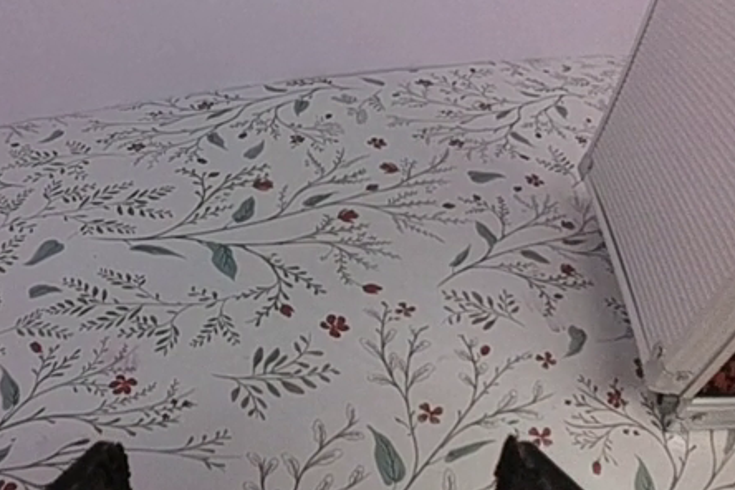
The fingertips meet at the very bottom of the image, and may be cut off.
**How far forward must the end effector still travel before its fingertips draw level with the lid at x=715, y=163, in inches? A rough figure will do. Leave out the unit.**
6

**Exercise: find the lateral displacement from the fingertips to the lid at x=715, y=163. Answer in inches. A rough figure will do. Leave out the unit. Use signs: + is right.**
8

